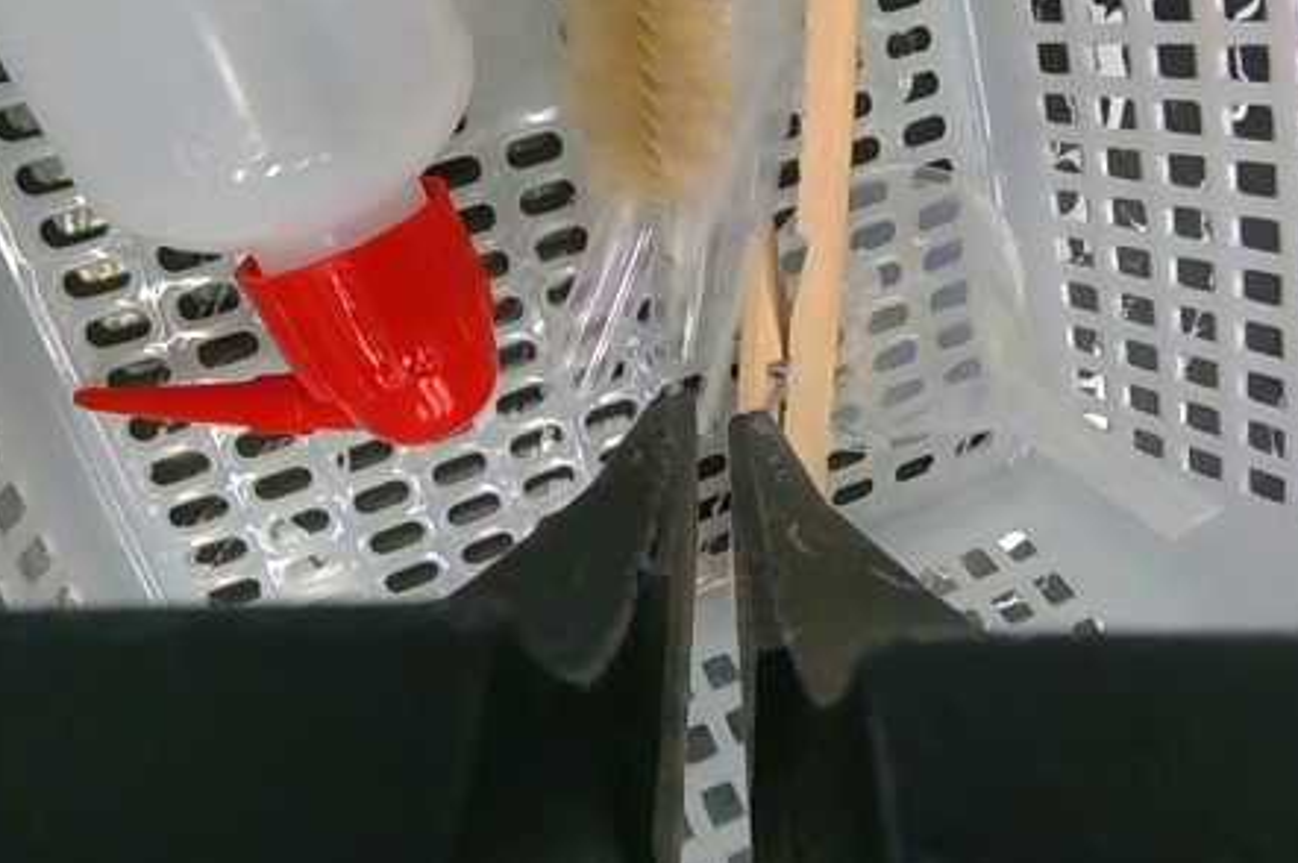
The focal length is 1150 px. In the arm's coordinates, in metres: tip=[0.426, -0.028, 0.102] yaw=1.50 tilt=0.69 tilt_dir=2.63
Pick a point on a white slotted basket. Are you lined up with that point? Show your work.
White slotted basket: pixel (1264, 71)
Spot straight below the gripper: (585, 279)
Gap right in the image ≈ 0.104 m
Gap up in the image ≈ 0.043 m
Image right, in the arm's axes = (cos(yaw), sin(yaw)) = (cos(1.50), sin(1.50)) = (0.071, 0.997)
Image up, in the arm's axes = (-sin(yaw), cos(yaw)) = (-0.997, 0.071)
Move = gap right × image right + gap up × image up = 0.104 × (0.071, 0.997) + 0.043 × (-0.997, 0.071) = (-0.035, 0.107) m
New position = tip + move = (0.426, -0.028) + (-0.035, 0.107) = (0.391, 0.079) m
Distance to move = √((-0.035)² + 0.107²) = 0.113 m
Lined up (within 0.02 m)? 0.113 ≥ 0.02, so no
